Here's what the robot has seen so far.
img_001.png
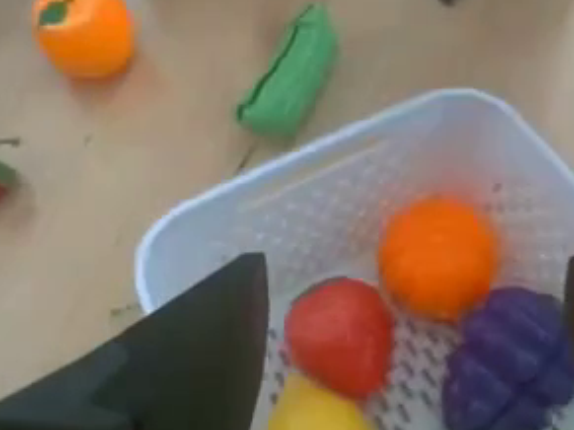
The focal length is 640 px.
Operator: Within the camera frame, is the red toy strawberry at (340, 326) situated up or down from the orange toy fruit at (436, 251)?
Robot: down
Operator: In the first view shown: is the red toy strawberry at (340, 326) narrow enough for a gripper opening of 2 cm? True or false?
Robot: false
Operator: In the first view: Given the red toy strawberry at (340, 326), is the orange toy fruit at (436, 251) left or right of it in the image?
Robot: right
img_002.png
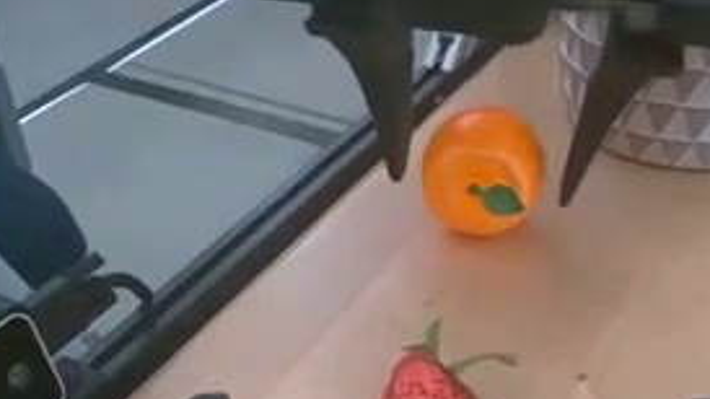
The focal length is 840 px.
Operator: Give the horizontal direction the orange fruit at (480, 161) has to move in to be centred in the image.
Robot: left
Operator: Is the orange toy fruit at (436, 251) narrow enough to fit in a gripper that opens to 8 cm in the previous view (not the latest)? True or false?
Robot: true
